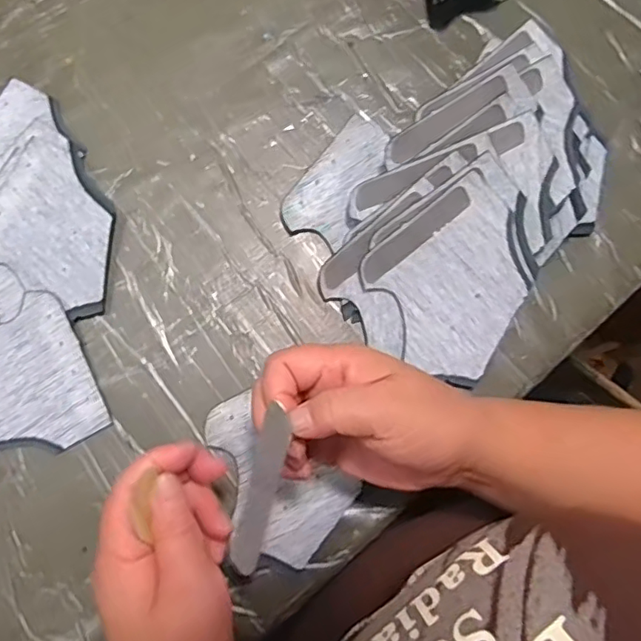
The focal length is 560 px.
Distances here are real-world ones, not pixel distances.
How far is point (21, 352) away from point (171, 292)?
0.112 metres

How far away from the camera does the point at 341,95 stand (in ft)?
1.409

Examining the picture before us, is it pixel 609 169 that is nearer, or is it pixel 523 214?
pixel 523 214

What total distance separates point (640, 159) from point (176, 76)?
1.196 feet

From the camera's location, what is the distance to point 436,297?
1.308 ft

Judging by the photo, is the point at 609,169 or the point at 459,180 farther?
the point at 609,169

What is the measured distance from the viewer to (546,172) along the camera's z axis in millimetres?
383

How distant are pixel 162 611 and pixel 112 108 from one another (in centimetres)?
34.5

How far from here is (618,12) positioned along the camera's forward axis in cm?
44.8

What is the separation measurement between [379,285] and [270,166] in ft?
0.406

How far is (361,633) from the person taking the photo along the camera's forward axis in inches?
11.46

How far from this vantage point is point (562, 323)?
0.417 metres

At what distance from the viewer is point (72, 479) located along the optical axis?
37.9 cm

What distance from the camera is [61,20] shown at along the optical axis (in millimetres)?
418

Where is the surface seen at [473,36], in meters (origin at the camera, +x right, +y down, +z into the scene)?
(0.124, -0.235, 0.443)

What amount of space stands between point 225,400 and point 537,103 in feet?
0.969

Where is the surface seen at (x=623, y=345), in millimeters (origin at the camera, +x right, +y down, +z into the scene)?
(559, 32, 1130)

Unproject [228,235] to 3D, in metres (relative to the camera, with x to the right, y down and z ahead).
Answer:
(-0.070, -0.067, 0.410)

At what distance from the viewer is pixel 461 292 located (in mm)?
397

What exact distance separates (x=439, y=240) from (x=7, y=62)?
0.371 metres
